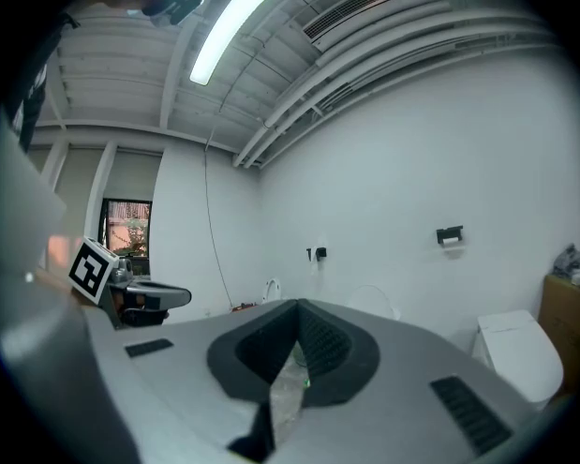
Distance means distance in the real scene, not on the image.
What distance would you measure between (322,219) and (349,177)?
0.502m

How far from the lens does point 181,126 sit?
4.814 ft

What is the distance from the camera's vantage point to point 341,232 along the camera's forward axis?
1.289m

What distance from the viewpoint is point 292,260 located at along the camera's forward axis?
5.813 ft

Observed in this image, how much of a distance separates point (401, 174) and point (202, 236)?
7.468 ft

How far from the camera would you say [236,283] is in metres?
1.893

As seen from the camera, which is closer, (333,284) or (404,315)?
(404,315)

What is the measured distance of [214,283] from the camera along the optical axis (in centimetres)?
171.1

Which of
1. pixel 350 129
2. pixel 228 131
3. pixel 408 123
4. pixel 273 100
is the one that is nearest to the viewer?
pixel 408 123

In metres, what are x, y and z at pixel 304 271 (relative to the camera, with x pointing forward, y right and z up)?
(1.616, 0.174, -0.463)

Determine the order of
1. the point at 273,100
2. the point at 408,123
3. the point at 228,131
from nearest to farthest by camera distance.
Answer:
1. the point at 408,123
2. the point at 273,100
3. the point at 228,131

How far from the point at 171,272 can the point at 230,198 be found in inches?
52.15

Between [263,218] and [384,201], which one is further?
[263,218]

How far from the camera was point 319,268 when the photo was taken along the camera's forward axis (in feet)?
4.799

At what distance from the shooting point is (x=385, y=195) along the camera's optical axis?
39.01 inches

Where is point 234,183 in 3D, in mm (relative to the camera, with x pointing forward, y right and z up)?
(2146, -900, 788)

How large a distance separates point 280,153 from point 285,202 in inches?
32.66

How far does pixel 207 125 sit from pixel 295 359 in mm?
3059

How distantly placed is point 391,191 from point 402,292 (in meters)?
0.805

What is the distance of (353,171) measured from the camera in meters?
1.190

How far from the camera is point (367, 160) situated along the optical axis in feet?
3.564

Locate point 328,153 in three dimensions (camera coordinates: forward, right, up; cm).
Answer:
(139.3, 41.7, 86.3)

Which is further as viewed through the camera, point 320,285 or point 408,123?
point 320,285
